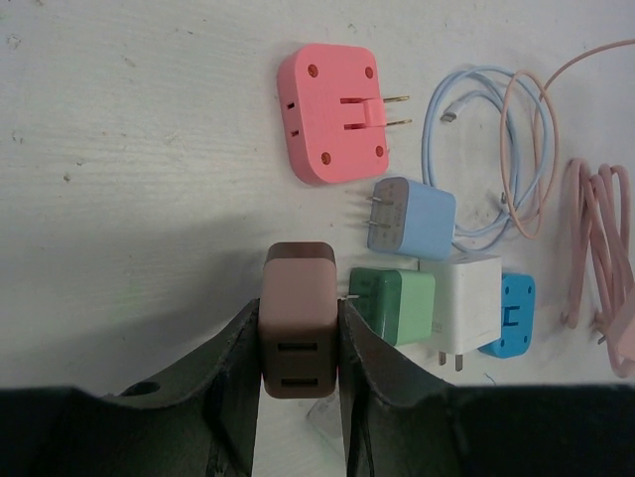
the brown charger at (x=299, y=298)_width: 2.4 cm
the blue square adapter at (x=413, y=214)_width: 4.8 cm
the pink charger plug at (x=331, y=103) camera range: 18.3 cm
